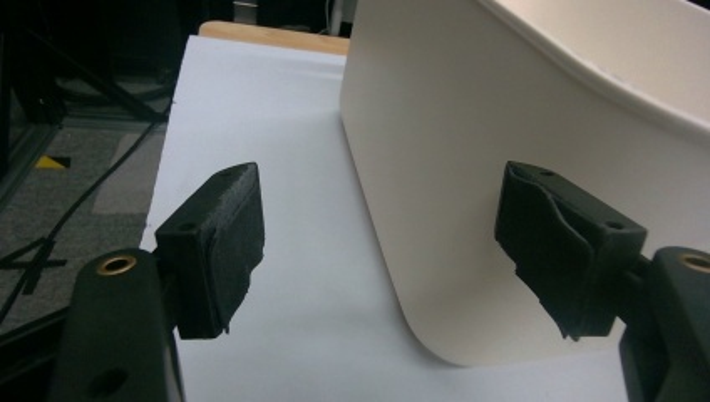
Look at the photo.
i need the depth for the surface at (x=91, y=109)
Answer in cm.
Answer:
That's 119.2 cm.
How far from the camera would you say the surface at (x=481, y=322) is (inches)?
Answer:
The camera is 5.8 in from the surface at (x=481, y=322).
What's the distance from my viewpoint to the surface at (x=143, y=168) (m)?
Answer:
1.089 m from the camera.
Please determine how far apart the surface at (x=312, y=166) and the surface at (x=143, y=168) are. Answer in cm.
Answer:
Looks like 102.5 cm.
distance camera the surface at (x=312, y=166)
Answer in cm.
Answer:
About 26.6 cm from the camera.
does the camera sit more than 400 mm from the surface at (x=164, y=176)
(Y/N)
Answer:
N
